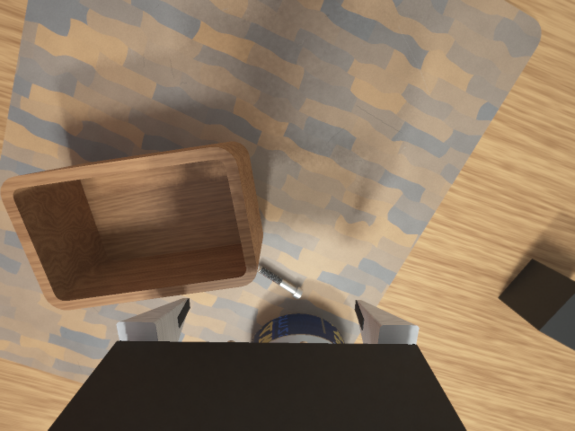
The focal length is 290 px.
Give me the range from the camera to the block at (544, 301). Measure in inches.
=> 8.6 inches
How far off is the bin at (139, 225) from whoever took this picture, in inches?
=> 8.8 inches
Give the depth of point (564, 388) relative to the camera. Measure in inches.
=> 11.1 inches
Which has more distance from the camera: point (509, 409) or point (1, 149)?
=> Point (509, 409)
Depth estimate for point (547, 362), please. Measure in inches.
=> 10.8 inches
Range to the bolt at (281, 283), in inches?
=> 9.2 inches
